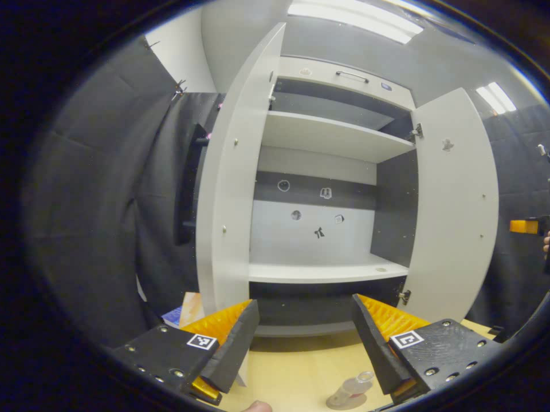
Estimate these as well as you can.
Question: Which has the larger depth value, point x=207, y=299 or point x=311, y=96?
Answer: point x=311, y=96

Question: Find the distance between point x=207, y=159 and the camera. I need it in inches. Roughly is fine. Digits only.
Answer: 6

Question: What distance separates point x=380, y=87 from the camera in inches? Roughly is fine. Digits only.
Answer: 17

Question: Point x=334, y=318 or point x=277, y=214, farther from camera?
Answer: point x=277, y=214

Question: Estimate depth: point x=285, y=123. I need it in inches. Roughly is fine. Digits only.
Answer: 19

